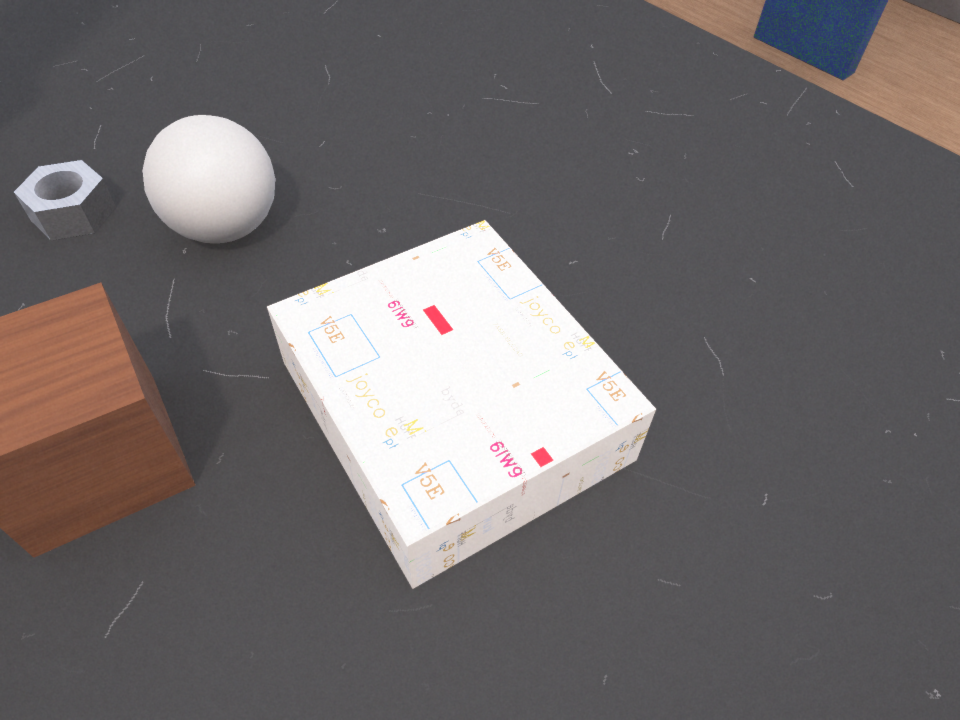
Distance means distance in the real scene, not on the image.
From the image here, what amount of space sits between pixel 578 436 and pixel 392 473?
1.87 inches

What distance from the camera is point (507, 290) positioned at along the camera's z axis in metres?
0.217

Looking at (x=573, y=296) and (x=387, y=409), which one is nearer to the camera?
(x=387, y=409)

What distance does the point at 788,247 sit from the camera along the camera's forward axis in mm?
272

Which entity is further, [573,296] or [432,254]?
[573,296]

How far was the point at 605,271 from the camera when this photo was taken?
0.262 m

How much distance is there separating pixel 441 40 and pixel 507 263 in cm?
18.3

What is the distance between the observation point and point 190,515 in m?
0.201

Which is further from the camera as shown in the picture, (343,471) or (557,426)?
(343,471)

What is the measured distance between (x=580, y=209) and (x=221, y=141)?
0.428 feet

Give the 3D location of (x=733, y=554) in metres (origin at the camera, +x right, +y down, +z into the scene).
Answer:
(0.068, 0.052, 0.198)

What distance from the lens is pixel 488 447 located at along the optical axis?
0.184 meters

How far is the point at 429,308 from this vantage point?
0.694 feet

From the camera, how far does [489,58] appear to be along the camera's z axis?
346 mm

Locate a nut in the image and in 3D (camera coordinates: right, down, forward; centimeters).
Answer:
(69,210), at (-14.3, -5.2, 25.7)

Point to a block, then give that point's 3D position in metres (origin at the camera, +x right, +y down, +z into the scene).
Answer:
[79,423], at (-0.091, 0.014, 0.168)

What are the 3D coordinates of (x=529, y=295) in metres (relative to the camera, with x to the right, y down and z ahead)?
(0.014, -0.019, 0.216)

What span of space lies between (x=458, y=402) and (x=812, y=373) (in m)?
0.121

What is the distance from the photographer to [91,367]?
0.178 meters
